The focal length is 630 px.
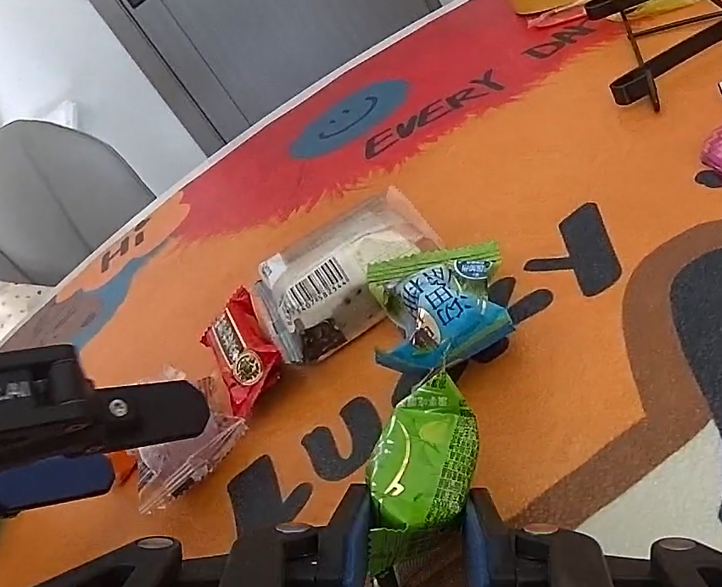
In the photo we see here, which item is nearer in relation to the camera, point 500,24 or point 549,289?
point 549,289

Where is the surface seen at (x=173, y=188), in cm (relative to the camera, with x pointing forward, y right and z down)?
(55.0, -16.9, -9.6)

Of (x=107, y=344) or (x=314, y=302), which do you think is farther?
(x=107, y=344)

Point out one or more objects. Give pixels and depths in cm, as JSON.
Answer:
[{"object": "green candy packet", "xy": [424, 460], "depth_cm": 13.2}, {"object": "blue-green packet", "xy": [441, 307], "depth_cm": 19.5}]

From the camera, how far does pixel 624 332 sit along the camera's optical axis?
181 millimetres

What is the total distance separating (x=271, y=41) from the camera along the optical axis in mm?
1805

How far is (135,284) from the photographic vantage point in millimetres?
431

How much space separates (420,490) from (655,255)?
12.4cm

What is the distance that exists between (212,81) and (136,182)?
0.995 metres

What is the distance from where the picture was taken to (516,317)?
0.691ft

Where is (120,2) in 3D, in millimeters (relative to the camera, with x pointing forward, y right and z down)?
(1620, -709, -853)

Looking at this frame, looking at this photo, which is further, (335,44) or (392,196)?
(335,44)

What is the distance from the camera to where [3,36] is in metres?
1.550

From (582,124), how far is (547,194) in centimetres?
5.3

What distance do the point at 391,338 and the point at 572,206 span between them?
0.088 metres

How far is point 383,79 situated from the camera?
0.459 meters

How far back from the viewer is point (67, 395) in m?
0.138

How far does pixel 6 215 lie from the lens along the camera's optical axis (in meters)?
0.906
